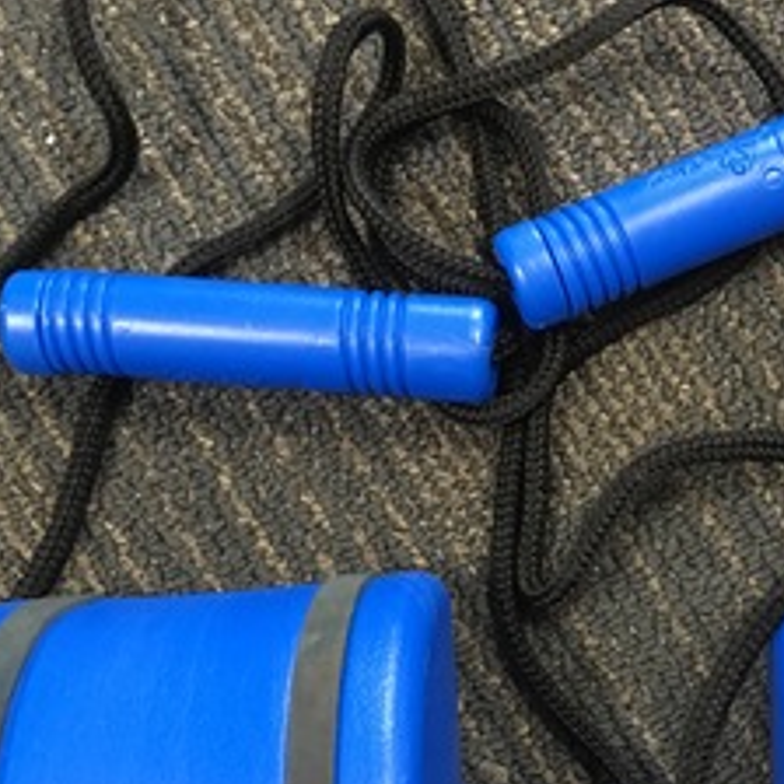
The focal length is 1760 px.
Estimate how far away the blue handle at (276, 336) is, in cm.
41.8
